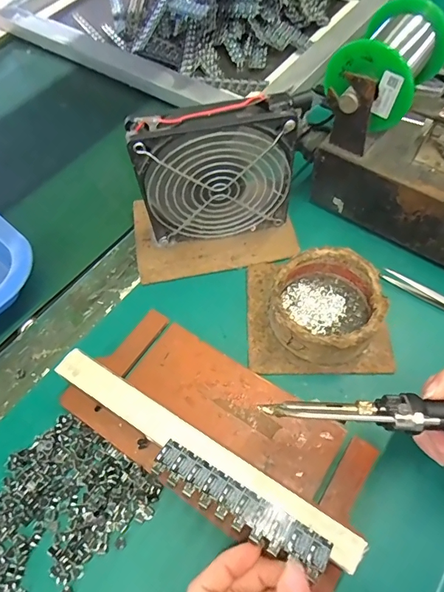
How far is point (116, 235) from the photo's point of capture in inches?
16.30

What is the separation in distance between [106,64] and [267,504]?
1.730ft

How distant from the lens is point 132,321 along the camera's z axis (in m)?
0.350

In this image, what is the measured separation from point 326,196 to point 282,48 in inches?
10.14

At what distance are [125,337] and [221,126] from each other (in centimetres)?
17.7

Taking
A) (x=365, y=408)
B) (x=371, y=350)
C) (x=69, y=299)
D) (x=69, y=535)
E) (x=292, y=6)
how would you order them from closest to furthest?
(x=365, y=408) < (x=69, y=535) < (x=371, y=350) < (x=69, y=299) < (x=292, y=6)

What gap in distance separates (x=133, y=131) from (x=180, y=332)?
0.504ft

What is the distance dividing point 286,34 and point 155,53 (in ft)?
0.547

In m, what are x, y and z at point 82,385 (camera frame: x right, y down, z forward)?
(-0.095, 0.061, 0.287)

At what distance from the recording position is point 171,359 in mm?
329

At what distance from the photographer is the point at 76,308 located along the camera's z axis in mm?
367

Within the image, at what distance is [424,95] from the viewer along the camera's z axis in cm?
37.3

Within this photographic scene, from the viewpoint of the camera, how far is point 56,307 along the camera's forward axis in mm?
367

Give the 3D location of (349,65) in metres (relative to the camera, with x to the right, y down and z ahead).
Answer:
(0.094, -0.171, 0.313)

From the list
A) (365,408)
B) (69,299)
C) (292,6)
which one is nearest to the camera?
(365,408)

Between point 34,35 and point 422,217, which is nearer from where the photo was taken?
point 422,217

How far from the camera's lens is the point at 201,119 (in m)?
0.291

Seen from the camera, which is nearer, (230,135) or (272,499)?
(272,499)

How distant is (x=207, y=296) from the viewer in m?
0.359

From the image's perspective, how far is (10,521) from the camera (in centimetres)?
27.7

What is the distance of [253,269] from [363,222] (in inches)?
4.28

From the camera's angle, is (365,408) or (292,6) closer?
(365,408)

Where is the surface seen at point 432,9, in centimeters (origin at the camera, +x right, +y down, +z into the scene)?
(15.7, -21.4, 31.6)
